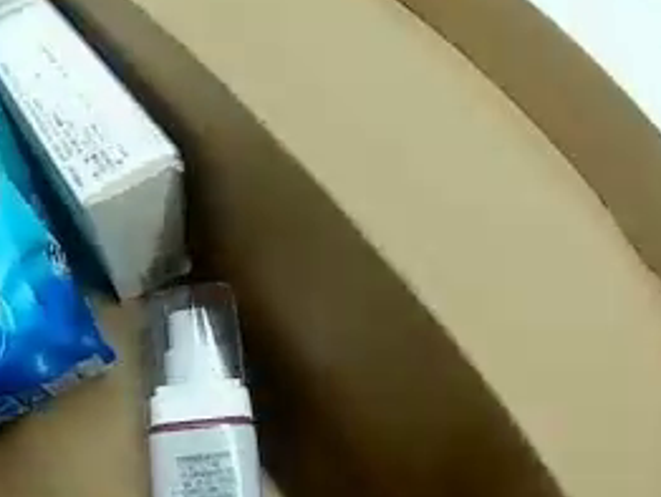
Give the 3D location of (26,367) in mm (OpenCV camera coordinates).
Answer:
(-73, 28, 112)

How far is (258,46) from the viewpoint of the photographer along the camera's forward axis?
0.393ft

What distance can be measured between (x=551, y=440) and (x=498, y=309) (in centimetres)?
2.7

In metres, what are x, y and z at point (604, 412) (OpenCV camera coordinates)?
(0.062, 0.033, 0.103)

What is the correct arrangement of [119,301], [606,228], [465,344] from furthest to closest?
[606,228] > [119,301] > [465,344]

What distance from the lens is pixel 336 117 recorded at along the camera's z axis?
0.374ft

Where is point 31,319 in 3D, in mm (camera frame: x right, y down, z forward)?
(-69, 16, 109)

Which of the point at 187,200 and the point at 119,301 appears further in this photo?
the point at 119,301

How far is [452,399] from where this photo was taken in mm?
93

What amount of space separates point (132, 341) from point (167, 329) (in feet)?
0.093

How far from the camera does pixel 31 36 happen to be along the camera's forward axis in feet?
0.429

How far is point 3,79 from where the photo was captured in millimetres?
122

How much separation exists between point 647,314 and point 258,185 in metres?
0.137

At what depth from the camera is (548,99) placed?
199mm

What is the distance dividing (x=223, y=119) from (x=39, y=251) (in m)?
0.058

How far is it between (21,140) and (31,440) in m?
0.103

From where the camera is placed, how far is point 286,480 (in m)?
0.149

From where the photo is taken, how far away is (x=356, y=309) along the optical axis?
0.104 metres

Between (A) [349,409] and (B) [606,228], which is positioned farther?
(B) [606,228]

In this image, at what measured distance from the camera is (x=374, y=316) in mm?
100

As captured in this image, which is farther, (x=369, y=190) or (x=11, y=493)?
(x=11, y=493)

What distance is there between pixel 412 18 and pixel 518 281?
14.3 cm

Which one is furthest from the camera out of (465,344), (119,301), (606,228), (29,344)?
(606,228)
